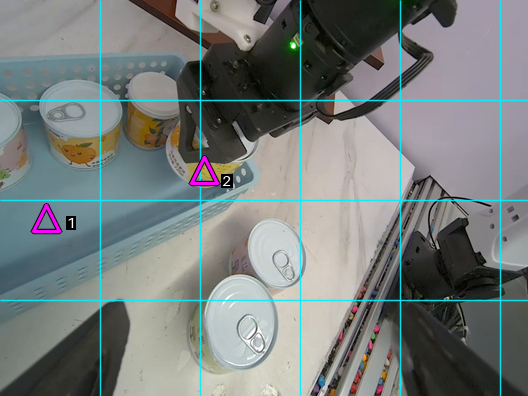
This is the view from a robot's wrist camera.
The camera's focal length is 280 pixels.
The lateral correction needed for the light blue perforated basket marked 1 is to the left.
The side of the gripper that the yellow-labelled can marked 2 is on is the left.
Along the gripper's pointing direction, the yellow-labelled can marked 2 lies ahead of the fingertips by 16.9 centimeters.
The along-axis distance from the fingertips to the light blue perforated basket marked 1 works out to 16.7 centimeters.
